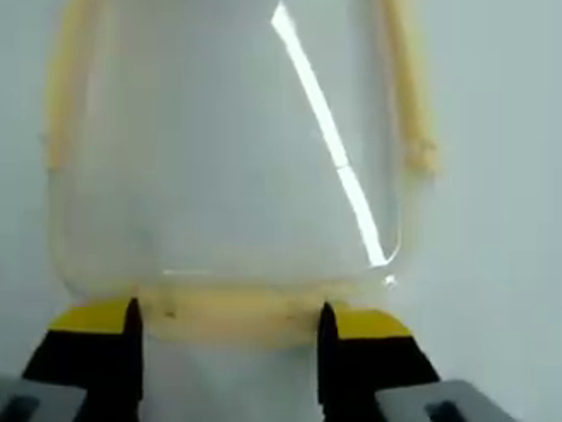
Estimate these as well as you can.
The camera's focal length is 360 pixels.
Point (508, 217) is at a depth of 14.8 cm.
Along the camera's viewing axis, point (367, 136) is 13.9 cm out.
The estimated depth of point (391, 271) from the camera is 13.8 cm.
